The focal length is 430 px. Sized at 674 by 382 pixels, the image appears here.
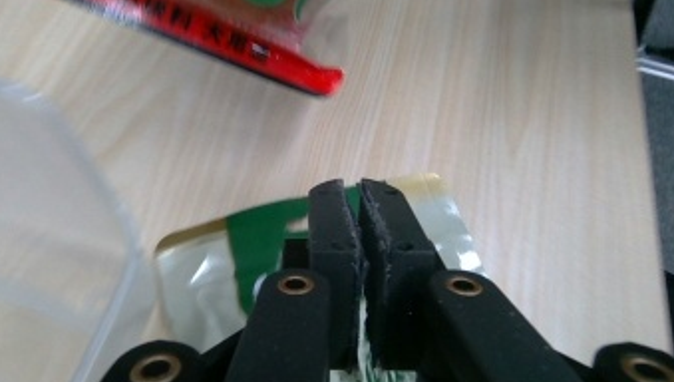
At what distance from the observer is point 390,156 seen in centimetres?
20.6

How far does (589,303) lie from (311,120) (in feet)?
0.474

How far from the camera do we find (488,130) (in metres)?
0.218

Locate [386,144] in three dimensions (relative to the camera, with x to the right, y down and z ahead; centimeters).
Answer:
(2.4, -2.2, 20.9)

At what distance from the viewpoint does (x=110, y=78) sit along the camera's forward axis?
0.694 feet

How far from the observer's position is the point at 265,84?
219 mm

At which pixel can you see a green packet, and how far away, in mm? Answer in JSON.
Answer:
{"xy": [227, 249], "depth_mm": 170}

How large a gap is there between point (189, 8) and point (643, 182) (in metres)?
0.214

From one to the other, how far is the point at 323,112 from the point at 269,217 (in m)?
0.064

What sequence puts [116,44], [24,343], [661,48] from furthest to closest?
[661,48] → [116,44] → [24,343]

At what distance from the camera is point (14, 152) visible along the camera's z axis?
18.8 centimetres

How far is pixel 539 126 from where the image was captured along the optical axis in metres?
0.222

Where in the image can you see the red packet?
[189, 0]

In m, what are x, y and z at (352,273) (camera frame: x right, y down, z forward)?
(0.003, 0.014, 0.072)

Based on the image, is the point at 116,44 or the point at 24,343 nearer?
the point at 24,343

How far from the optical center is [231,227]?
0.176m

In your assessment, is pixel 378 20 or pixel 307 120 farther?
pixel 378 20

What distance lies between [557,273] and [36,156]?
0.235 m

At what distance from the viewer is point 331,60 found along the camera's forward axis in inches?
9.00
